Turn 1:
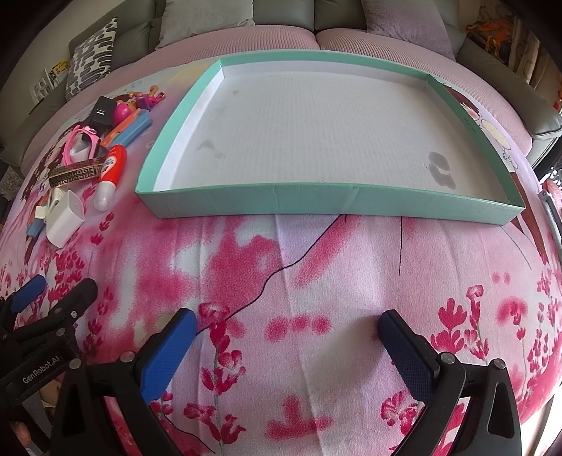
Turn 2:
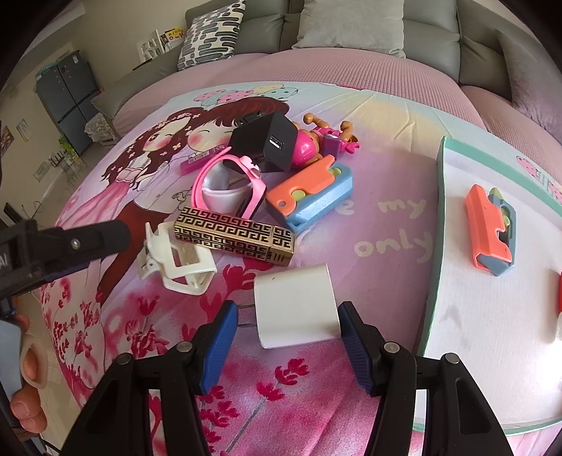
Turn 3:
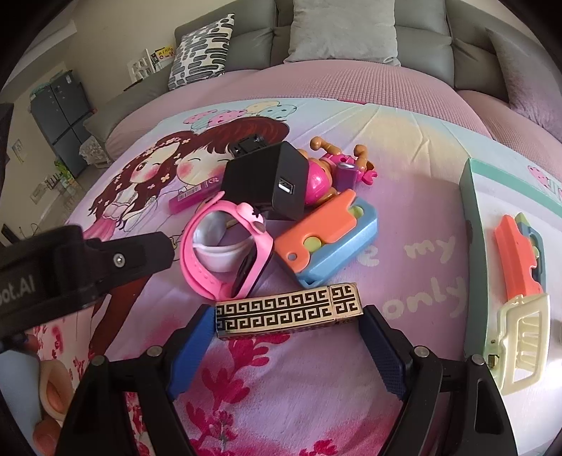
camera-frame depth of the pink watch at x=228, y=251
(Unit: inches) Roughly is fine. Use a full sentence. The pink watch at x=228, y=251 lies at roughly 5 inches from the camera.
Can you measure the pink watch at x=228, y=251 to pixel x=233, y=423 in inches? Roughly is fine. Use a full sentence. Pixel x=233, y=423 lies at a distance from the pink watch at x=228, y=251 of about 4 inches.
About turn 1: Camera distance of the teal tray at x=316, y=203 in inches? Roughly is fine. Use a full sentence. The camera sees the teal tray at x=316, y=203 at a depth of 5 inches.
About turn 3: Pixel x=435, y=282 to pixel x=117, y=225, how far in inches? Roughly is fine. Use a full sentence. As the crow flies, pixel x=435, y=282 to pixel x=117, y=225 is 12 inches.
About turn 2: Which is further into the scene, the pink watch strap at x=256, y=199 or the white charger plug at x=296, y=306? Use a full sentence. Of the two, the pink watch strap at x=256, y=199 and the white charger plug at x=296, y=306, the farther is the pink watch strap.
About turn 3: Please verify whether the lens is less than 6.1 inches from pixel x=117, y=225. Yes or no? no
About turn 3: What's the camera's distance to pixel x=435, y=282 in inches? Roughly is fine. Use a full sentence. Pixel x=435, y=282 appears at a camera distance of 4 inches.
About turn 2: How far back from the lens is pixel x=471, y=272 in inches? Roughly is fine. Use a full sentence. From where the picture was taken, pixel x=471, y=272 is about 4 inches away.
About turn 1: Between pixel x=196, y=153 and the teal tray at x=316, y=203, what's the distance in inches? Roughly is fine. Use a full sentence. The real-world distance between pixel x=196, y=153 and the teal tray at x=316, y=203 is approximately 4 inches.
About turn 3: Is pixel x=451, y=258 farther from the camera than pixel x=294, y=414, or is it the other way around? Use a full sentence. Of pixel x=451, y=258 and pixel x=294, y=414, the one farther from the camera is pixel x=451, y=258.
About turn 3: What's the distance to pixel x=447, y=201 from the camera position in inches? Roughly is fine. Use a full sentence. The camera sees pixel x=447, y=201 at a depth of 6 inches.
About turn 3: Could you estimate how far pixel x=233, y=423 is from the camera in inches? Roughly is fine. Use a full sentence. The camera sees pixel x=233, y=423 at a depth of 3 inches.
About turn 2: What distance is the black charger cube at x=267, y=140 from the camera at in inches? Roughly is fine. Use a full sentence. The distance from the camera to the black charger cube at x=267, y=140 is 6 inches.
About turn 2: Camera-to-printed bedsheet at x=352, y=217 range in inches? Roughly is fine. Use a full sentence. The distance from the camera to the printed bedsheet at x=352, y=217 is 6 inches.
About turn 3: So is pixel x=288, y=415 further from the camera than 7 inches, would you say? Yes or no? no
